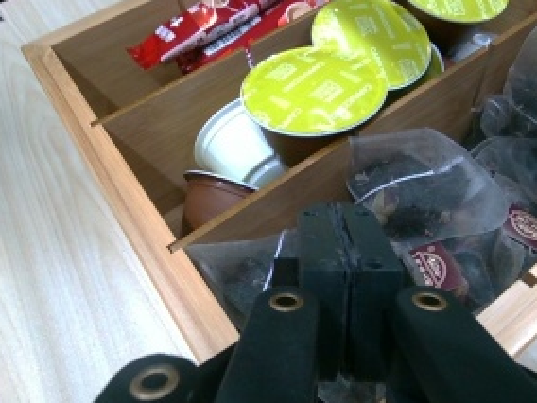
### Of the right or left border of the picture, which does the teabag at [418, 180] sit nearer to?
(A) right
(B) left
A

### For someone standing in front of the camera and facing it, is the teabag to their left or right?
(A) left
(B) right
A

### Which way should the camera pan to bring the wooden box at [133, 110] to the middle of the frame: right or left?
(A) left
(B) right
A

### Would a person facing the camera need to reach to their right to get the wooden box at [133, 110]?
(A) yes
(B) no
A

